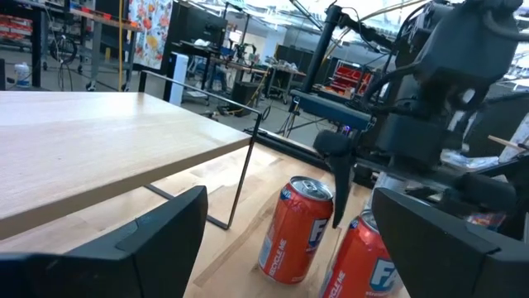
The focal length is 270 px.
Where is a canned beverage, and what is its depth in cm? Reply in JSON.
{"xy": [303, 207], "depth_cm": 29.2}
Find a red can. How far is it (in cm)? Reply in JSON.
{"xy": [362, 276], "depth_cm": 27.2}
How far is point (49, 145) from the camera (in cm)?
19.0
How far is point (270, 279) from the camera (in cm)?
33.0
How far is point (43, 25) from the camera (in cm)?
247.4
